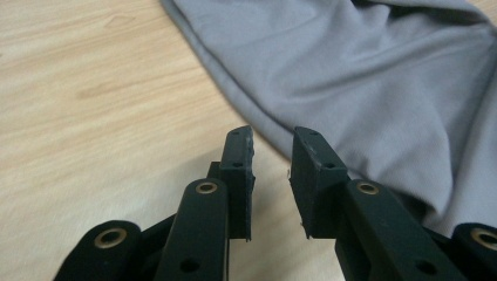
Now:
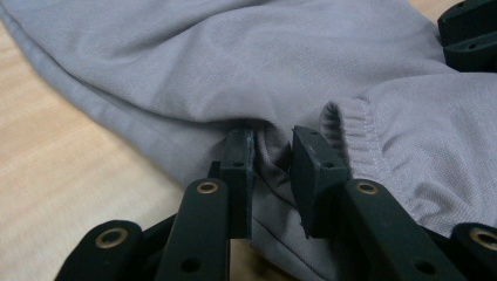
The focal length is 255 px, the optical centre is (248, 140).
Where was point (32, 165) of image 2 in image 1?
hidden
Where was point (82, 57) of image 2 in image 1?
[259, 82]
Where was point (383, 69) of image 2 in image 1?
out of view
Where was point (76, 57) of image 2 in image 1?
[254, 82]
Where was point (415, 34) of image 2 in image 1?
out of view
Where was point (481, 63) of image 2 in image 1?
out of view
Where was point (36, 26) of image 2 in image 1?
[220, 50]
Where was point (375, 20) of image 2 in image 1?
out of view
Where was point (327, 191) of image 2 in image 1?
on the gripper
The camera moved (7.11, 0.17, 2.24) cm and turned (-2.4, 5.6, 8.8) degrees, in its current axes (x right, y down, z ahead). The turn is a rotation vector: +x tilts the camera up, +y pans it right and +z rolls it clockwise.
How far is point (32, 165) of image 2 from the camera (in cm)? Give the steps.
In image 1: hidden, so can't triangulate
Depth by eye ≈ 10.8 cm
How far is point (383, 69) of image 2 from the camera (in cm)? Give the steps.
In image 1: out of view, so can't triangulate
Depth by eye ≈ 14.1 cm
